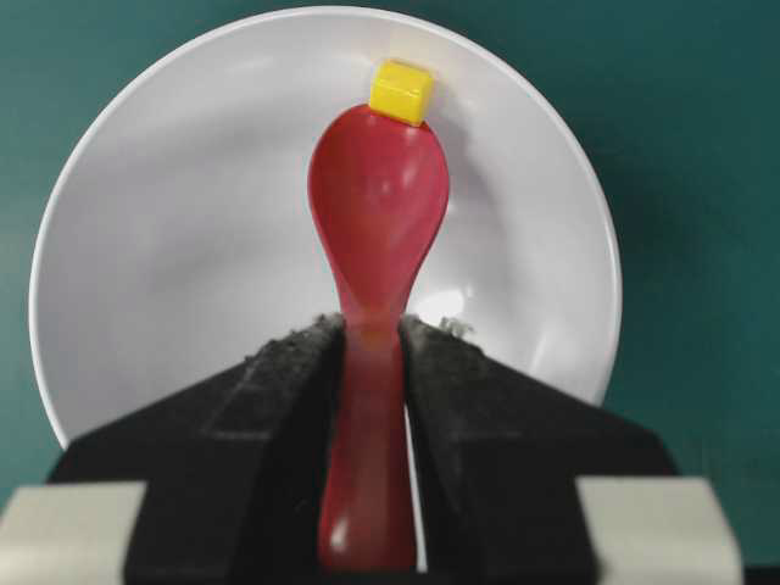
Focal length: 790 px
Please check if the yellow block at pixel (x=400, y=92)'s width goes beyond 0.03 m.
No
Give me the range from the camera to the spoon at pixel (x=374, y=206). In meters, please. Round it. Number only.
0.19
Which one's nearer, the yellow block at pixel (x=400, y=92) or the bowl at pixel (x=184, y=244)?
yellow block
